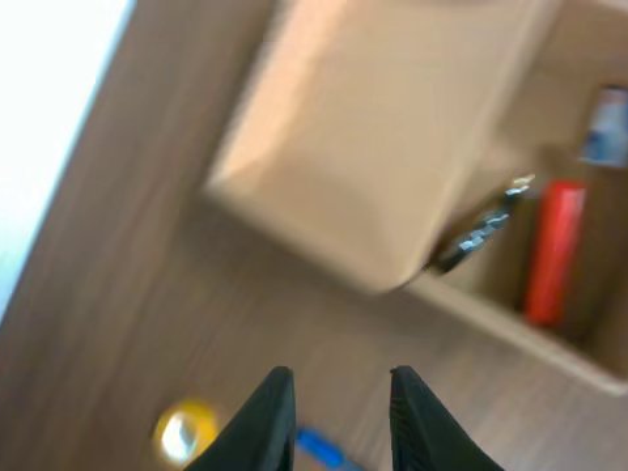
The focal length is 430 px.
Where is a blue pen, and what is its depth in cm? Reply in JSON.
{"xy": [313, 444], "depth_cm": 38.1}
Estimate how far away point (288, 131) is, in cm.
30.2
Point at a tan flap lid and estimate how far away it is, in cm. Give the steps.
Location: (386, 80)
Edge pixels: (267, 43), (480, 154)
Span in the image = √((480 − 267)² + (154 − 43)²) = 240 px
Actual span ≈ 15.0 cm
Distance from the camera = focal length × actual span ÷ span in the image = 430 × 15.0 ÷ 240 = 26.9 cm
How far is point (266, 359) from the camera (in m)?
0.393
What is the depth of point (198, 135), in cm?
40.3
